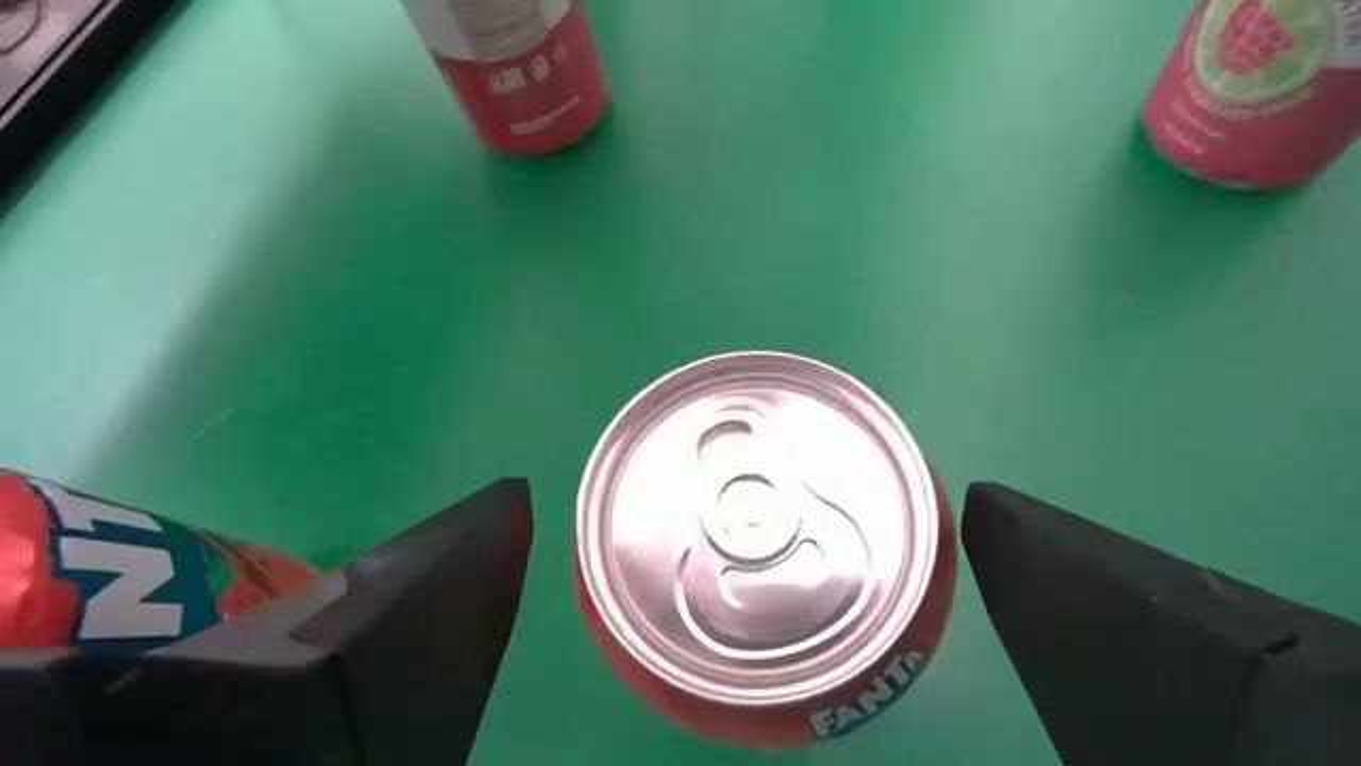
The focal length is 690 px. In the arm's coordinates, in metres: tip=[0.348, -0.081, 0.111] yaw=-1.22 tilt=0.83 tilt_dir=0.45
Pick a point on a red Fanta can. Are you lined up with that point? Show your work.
Red Fanta can: pixel (760, 545)
Going straight down, the gripper lands at: (750, 509)
Gap right in the picture ≈ 0.002 m
Gap up in the picture ≈ -0.007 m
Picture right, in the arm's axes = (cos(yaw), sin(yaw)) = (cos(-1.22), sin(-1.22)) = (0.344, -0.939)
Picture up, in the arm's axes = (-sin(yaw), cos(yaw)) = (0.939, 0.344)
Move = gap right · picture right + gap up · picture up = 0.002 · (0.344, -0.939) + (-0.007) · (0.939, 0.344) = (-0.006, -0.004) m
Goal = tip + move = (0.348, -0.081) + (-0.006, -0.004) = (0.342, -0.085) m
Distance to move = √((-0.006)² + (-0.004)²) = 0.007 m
Lined up (within 0.02 m)? 0.007 < 0.02, so yes
